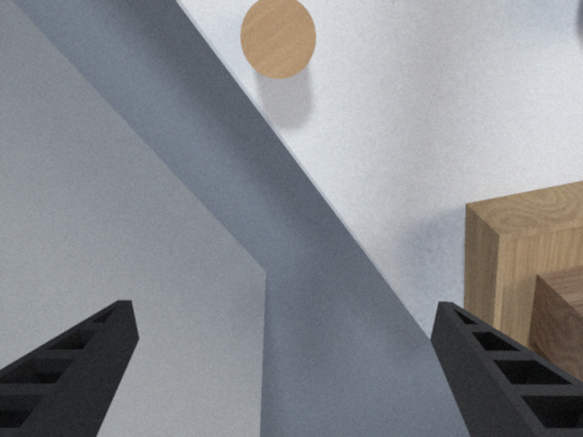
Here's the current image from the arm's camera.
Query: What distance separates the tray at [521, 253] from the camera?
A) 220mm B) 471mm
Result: A
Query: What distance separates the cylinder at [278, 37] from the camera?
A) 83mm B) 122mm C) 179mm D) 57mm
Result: B
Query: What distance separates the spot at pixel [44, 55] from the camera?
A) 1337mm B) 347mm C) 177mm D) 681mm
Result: D
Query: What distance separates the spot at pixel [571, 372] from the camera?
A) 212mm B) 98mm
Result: A
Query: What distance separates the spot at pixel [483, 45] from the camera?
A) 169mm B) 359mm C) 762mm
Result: A
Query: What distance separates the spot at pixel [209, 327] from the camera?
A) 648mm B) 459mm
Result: A
